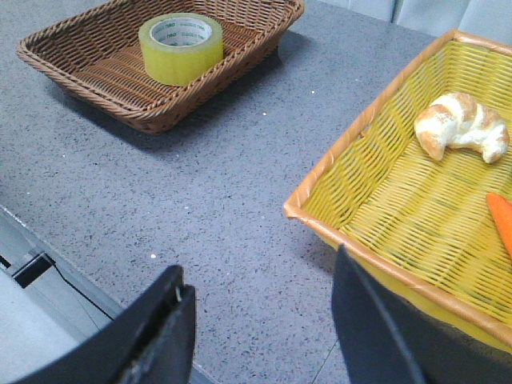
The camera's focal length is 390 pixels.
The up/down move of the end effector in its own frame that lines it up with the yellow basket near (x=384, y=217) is 0.10 meters down.
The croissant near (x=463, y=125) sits 0.40 meters from the gripper's fingertips.
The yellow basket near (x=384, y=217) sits 0.30 meters from the gripper's fingertips.
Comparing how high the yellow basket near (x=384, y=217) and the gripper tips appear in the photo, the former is higher.
